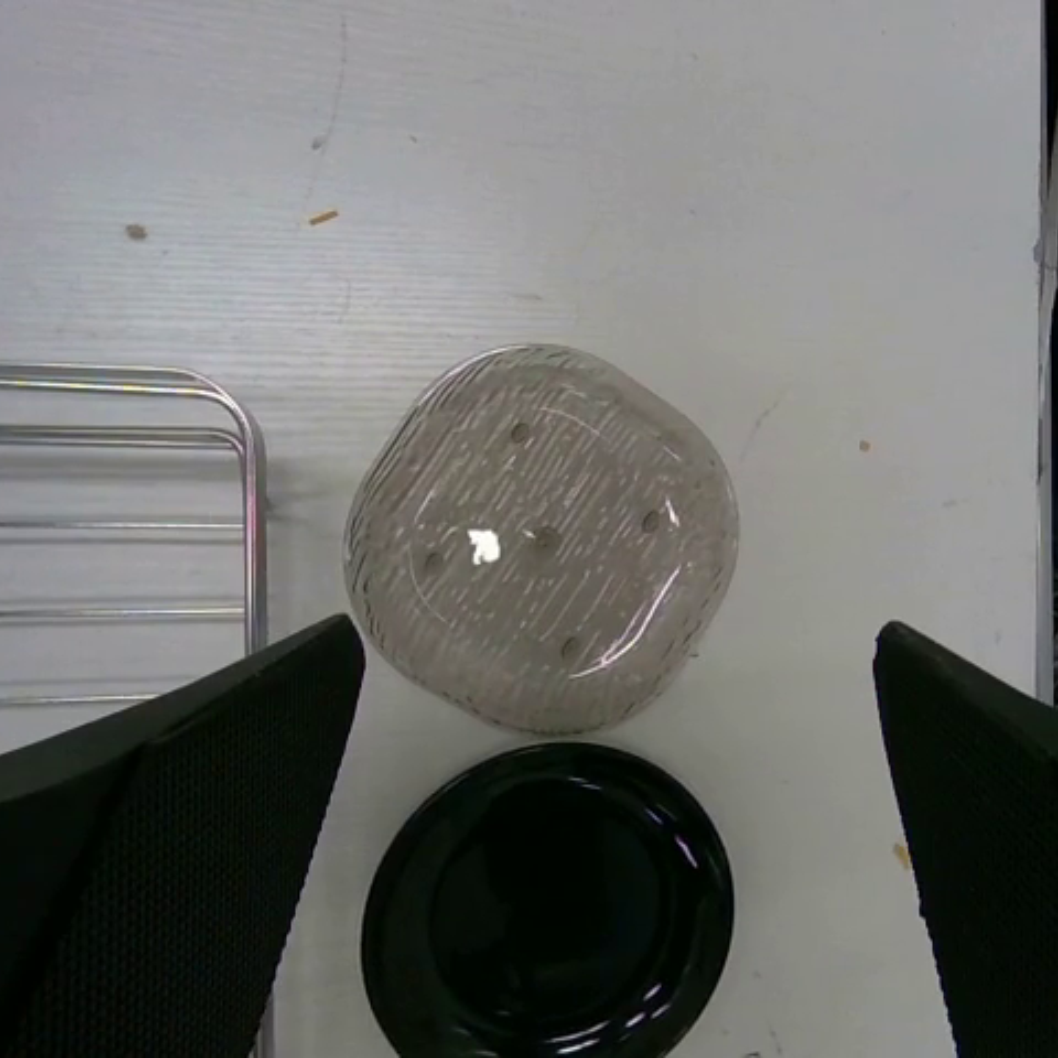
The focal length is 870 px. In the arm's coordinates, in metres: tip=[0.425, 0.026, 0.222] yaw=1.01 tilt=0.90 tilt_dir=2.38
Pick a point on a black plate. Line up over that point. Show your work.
Black plate: pixel (547, 915)
Going straight down, the gripper lands at: (510, 576)
Offset right in the image ≈ 0.016 m
Offset up in the image ≈ -0.138 m
Image right, in the arm's axes = (cos(yaw), sin(yaw)) = (cos(1.01), sin(1.01)) = (0.532, 0.847)
Image up, in the arm's axes = (-sin(yaw), cos(yaw)) = (-0.847, 0.532)
Move = offset right · image right + offset up · image up = 0.016 · (0.532, 0.847) + (-0.138) · (-0.847, 0.532) = (0.125, -0.060) m
Target = tip + move = (0.425, 0.026) + (0.125, -0.060) = (0.550, -0.034) m
Length of the move = √(0.125² + (-0.060)²) = 0.139 m
Lined up already (within 0.02 m)? 0.139 ≥ 0.02, so no
